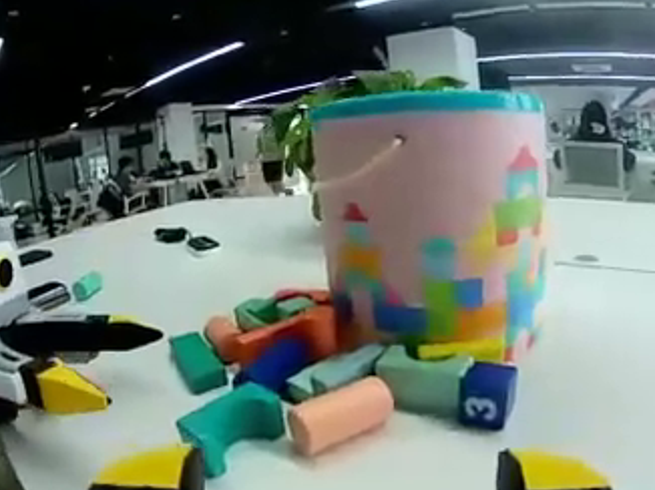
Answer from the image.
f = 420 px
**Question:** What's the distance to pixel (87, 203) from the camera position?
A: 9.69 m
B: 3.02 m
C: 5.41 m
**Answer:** C

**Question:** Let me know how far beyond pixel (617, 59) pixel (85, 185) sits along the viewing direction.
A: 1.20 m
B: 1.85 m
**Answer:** A

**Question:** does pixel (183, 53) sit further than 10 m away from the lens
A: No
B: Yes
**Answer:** A

